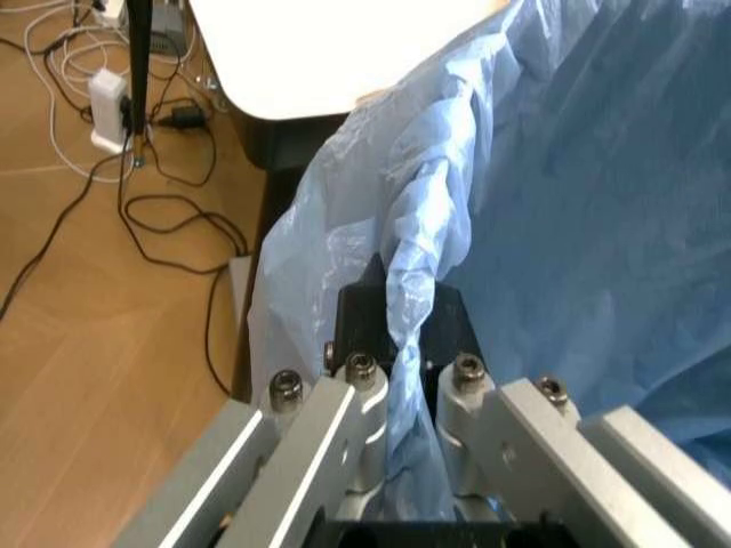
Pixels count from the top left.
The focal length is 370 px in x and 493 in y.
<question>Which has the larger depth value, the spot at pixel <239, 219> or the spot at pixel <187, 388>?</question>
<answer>The spot at pixel <239, 219>.</answer>
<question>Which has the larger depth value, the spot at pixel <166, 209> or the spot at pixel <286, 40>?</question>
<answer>The spot at pixel <166, 209>.</answer>
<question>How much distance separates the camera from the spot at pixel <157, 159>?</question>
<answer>1.154m.</answer>
